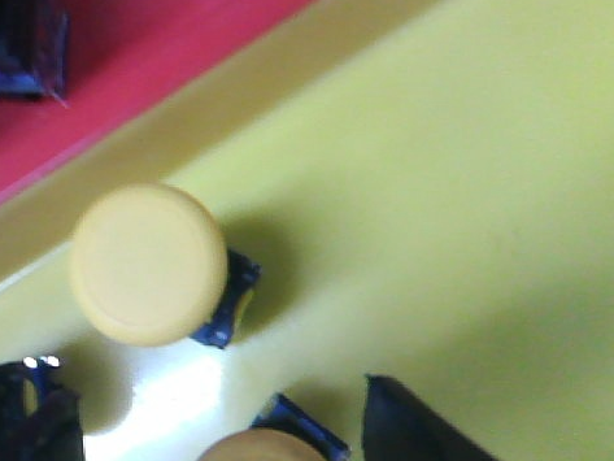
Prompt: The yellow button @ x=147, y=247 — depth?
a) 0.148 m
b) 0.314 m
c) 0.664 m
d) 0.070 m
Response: a

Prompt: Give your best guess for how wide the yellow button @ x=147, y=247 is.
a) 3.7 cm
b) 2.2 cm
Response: a

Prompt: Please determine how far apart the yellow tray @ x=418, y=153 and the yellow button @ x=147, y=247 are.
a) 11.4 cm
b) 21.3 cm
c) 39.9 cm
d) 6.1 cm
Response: a

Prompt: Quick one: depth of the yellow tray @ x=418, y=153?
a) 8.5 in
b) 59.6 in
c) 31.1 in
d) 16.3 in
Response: a

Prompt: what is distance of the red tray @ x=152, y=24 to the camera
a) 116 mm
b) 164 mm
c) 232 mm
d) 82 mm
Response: c

